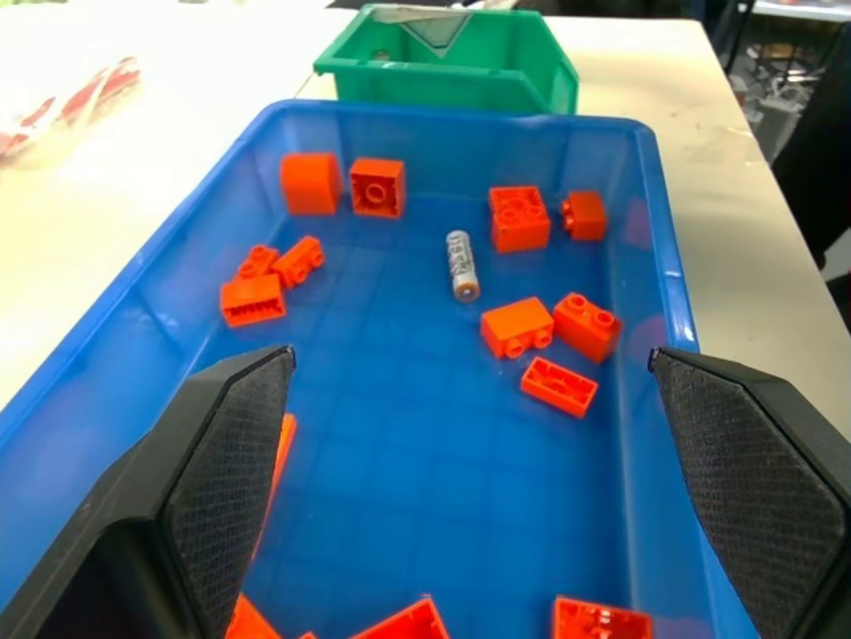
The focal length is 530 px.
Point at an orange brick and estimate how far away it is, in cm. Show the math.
Position in the image: (515, 326)
Endpoints: (485, 340), (551, 318)
Size in pixels = sqrt((551 - 485)^2 + (340 - 318)^2) = 70 px
Actual size: about 3.2 cm
Depth = focal length * actual size / size in pixels = 530 * 3.2 / 70 = 24.2 cm
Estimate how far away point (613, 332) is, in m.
0.238
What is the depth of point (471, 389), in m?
0.240
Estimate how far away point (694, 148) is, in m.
0.407
